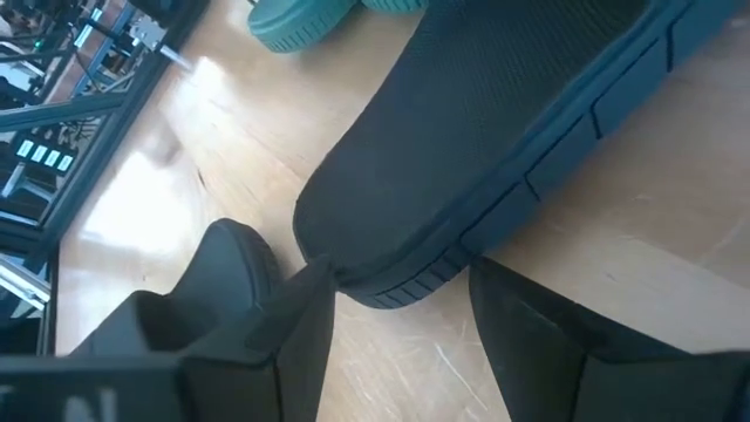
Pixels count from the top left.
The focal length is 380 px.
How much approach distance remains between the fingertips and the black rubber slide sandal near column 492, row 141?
about 0.8 cm

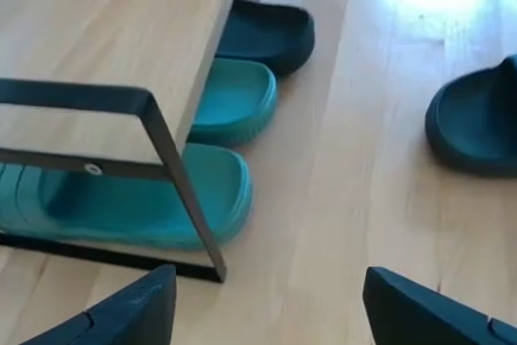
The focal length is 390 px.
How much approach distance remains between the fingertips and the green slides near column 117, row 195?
about 19.3 cm

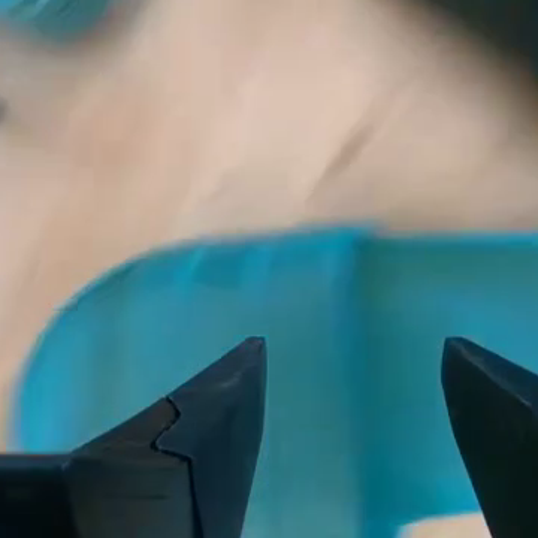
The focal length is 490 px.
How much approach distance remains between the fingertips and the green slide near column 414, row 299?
about 5.5 cm

